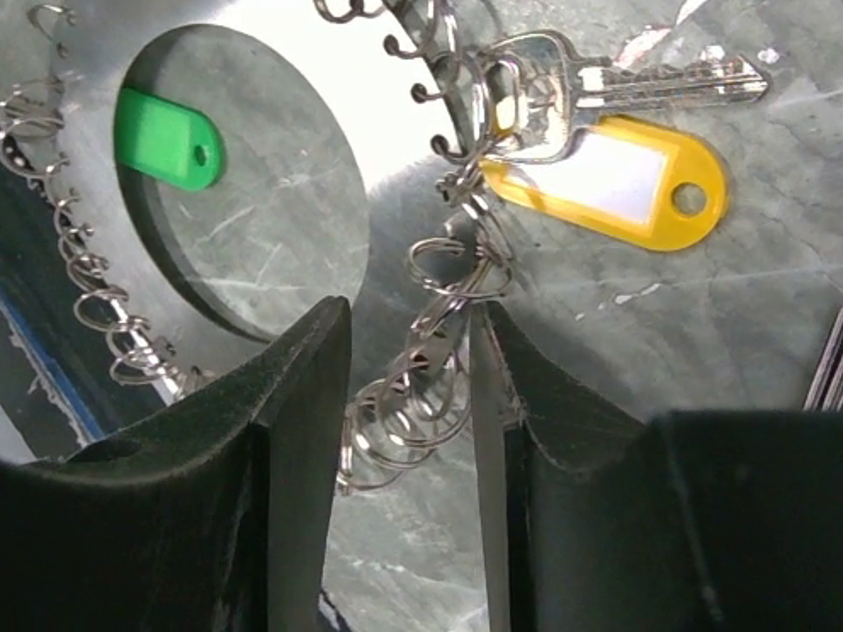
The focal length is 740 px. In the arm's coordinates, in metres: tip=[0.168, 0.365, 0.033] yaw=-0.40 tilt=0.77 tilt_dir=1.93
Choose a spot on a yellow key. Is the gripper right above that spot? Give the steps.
Yellow key: at (612, 189)
Spot straight below the gripper: (460, 281)
Offset right in the image ≈ 0.033 m
Offset up in the image ≈ 0.027 m
Image right, in the arm's axes = (cos(yaw), sin(yaw)) = (cos(-0.40), sin(-0.40)) = (0.921, -0.389)
Image up, in the arm's axes = (-sin(yaw), cos(yaw)) = (0.389, 0.921)
Move = offset right × image right + offset up × image up = 0.033 × (0.921, -0.389) + 0.027 × (0.389, 0.921) = (0.041, 0.012) m
Goal = tip + move = (0.168, 0.365) + (0.041, 0.012) = (0.209, 0.377) m
Length of the move = √(0.041² + 0.012²) = 0.043 m
Lined up (within 0.02 m)? 0.043 ≥ 0.02, so no
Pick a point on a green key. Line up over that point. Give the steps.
Green key: at (167, 135)
Spot straight below the gripper: (460, 281)
Offset right in the image ≈ -0.092 m
Offset up in the image ≈ 0.023 m
Image right, in the arm's axes = (cos(yaw), sin(yaw)) = (cos(-0.40), sin(-0.40)) = (0.921, -0.389)
Image up, in the arm's axes = (-sin(yaw), cos(yaw)) = (0.389, 0.921)
Move = offset right × image right + offset up × image up = -0.092 × (0.921, -0.389) + 0.023 × (0.389, 0.921) = (-0.076, 0.057) m
Goal = tip + move = (0.168, 0.365) + (-0.076, 0.057) = (0.092, 0.422) m
Length of the move = √((-0.076)² + 0.057²) = 0.095 m
Already lined up (within 0.02 m)? 0.095 ≥ 0.02, so no
